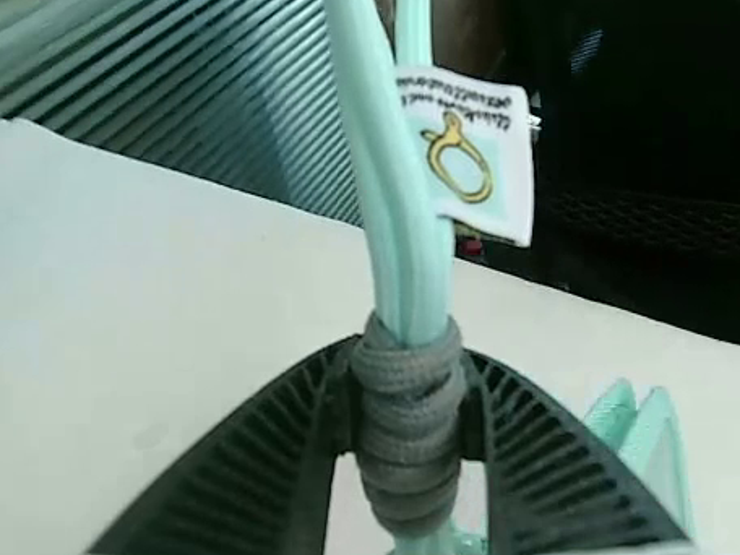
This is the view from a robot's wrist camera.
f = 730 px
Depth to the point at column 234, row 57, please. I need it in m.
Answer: ~1.010 meters
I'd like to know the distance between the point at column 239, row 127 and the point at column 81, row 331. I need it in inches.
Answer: ~24.1 inches
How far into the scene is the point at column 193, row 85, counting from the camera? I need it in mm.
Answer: ~962 millimeters
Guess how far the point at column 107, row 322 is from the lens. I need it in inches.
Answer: ~19.5 inches
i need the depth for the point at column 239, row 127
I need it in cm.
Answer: ~105.2 centimeters
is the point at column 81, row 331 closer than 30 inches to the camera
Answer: Yes
